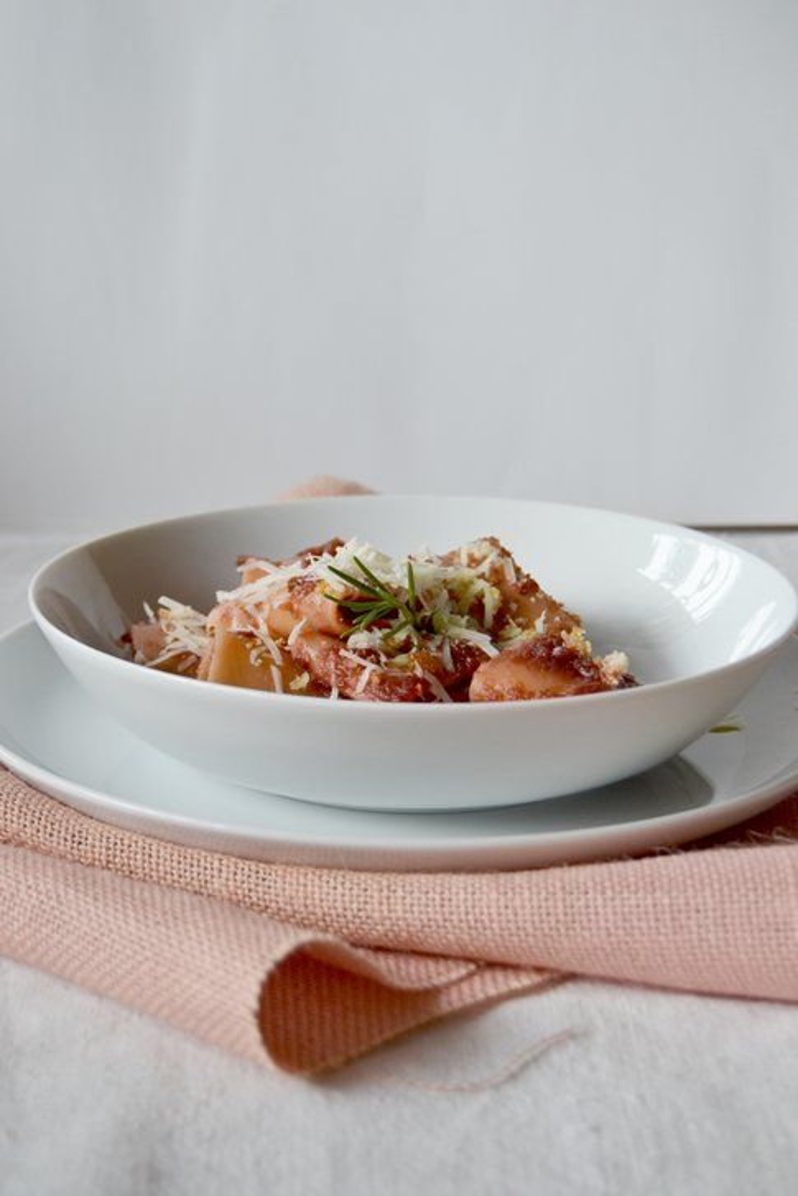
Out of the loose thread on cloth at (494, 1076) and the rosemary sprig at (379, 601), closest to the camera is the loose thread on cloth.
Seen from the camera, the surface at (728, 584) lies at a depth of 0.690 m.
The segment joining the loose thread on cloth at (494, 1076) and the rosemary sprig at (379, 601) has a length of 0.163 m.
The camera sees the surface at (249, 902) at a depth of 0.561 m.
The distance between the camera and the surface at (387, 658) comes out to 0.612 m.
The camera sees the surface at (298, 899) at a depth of 0.557 m.
